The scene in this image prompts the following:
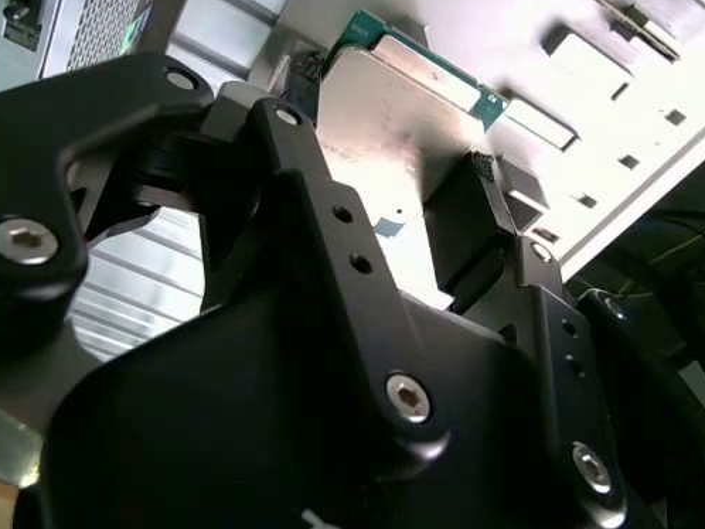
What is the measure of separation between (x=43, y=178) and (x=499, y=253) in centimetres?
9.8

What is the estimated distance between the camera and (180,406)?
0.062m

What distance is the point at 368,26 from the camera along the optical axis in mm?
131

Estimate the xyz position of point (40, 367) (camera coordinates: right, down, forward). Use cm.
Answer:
(-3.6, 1.2, 6.4)

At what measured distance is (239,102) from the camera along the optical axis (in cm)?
12.0

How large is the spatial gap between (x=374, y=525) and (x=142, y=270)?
43.1 cm

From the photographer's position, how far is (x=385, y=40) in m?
0.132

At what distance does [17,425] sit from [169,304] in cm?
44.2

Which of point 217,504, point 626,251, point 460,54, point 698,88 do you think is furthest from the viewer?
point 626,251

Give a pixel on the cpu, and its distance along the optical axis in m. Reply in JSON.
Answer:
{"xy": [404, 95], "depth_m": 0.140}

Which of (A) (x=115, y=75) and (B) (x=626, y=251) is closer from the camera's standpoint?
(A) (x=115, y=75)

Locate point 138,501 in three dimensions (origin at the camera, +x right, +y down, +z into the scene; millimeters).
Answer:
(-20, 22, 53)

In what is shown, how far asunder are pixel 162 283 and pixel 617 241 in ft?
4.291

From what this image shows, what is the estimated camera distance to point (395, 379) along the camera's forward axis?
0.070 m

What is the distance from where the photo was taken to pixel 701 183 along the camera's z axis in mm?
1331

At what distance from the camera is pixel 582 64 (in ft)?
1.074

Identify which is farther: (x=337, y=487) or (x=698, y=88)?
(x=698, y=88)

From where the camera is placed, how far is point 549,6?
0.314 metres
